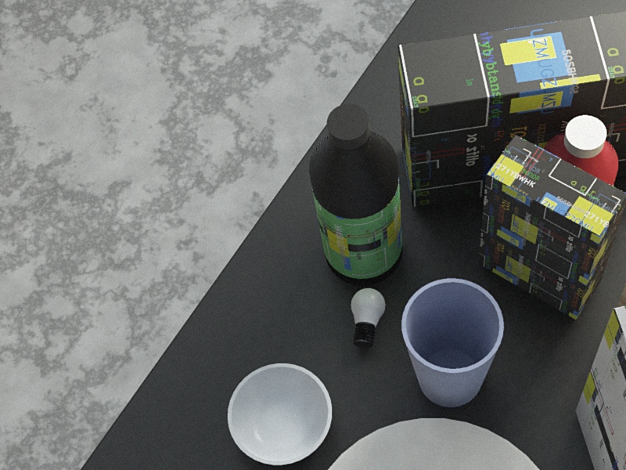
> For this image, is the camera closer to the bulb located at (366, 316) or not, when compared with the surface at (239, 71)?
Yes.
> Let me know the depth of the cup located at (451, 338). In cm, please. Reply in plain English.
The range from the camera to the cup located at (451, 338) is 92.9cm.
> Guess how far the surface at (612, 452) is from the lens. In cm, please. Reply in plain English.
In camera coordinates, the surface at (612, 452) has a depth of 81.8cm.
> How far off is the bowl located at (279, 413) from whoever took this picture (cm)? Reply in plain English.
In camera coordinates, the bowl located at (279, 413) has a depth of 93.3cm.
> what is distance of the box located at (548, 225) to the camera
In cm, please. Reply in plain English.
Relative to the camera, the box located at (548, 225) sits at a depth of 84.5cm.
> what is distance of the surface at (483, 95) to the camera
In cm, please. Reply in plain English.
In camera coordinates, the surface at (483, 95) has a depth of 86.7cm.
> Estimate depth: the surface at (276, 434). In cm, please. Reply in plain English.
In this image, the depth of the surface at (276, 434) is roughly 92.5cm.
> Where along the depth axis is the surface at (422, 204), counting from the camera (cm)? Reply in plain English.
The picture puts the surface at (422, 204) at a depth of 100.7cm.
